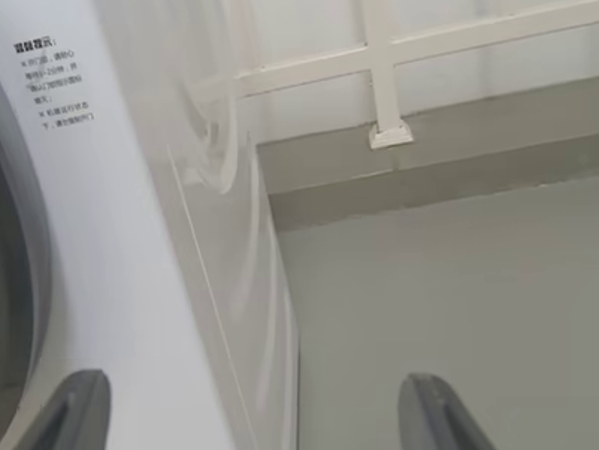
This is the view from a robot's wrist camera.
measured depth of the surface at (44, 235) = 39 cm
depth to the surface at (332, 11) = 115 cm
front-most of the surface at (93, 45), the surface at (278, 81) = The surface at (93, 45)
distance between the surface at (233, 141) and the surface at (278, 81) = 52 cm
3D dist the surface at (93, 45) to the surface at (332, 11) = 84 cm
